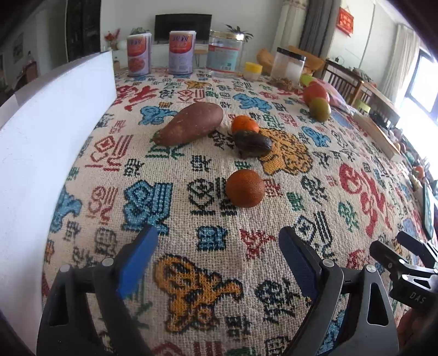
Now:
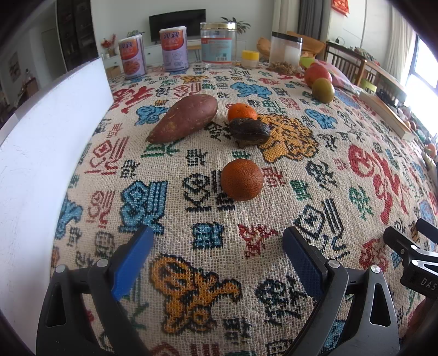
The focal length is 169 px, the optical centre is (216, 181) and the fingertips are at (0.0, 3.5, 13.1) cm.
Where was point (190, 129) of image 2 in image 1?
[196, 135]
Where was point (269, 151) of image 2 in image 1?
[268, 164]
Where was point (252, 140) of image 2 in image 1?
[255, 152]
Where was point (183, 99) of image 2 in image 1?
[191, 105]
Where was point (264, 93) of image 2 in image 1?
[264, 107]
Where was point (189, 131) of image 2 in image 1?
[194, 136]
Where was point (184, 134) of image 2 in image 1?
[189, 140]
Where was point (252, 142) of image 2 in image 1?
[254, 154]
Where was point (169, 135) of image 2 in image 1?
[176, 139]
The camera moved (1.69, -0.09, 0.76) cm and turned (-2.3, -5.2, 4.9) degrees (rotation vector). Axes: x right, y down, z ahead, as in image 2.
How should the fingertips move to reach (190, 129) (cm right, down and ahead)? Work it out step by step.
Same point in image 1: (196, 135)
Lens distortion: small
Without the rotation = (196, 135) rotated by (2.3, 5.2, -4.9) degrees = (207, 129)
Shift in x = 207 - 190 = 17 px
Pixels from centre = 207 - 216 = -9 px
Depth = (focal length × move right - pixels from centre × move ahead) / shift = (169 × 1.69 - (-9) × 0.76) / 17 = (285.61 - (-6.84)) / 17 = 292.45 / 17 = 17.2 cm
Right of the camera ≈ -2.8 cm
Down from the camera ≈ -5.5 cm
From the fingertips = (right, down, depth) - fingertips = (-2.8, -5.5, 17.2) - (0.0, 3.5, 13.1) = (-2.8, -9.0, 4.1) cm
If I closed now, would that point be between the fingertips? no
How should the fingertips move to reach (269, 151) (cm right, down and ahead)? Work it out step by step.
Same point in image 1: (268, 164)
Lens distortion: small
Without the rotation = (268, 164) rotated by (2.3, 5.2, -4.9) degrees = (284, 151)
Shift in x = 284 - 269 = 15 px
Pixels from centre = 284 - 216 = 68 px
Depth = (focal length × move right - pixels from centre × move ahead) / shift = (169 × 1.69 - 68 × 0.76) / 15 = (285.61 - 51.68) / 15 = 233.93 / 15 = 15.6 cm
Right of the camera ≈ 5.1 cm
Down from the camera ≈ -2.8 cm
From the fingertips = (right, down, depth) - fingertips = (5.1, -2.8, 15.6) - (0.0, 3.5, 13.1) = (5.1, -6.3, 2.5) cm
If I closed now, would that point be between the fingertips? no
